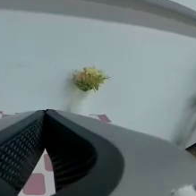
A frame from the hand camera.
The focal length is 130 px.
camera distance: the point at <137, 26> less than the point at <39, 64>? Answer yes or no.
no
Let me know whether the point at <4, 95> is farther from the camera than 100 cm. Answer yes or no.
no
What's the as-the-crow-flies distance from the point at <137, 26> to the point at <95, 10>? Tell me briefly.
Around 30.5 cm, point to point.
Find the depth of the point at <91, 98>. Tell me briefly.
Estimated at 86.6 cm.
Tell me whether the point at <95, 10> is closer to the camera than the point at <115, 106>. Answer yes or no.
yes
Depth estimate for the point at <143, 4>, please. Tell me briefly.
Estimated at 76.4 cm.
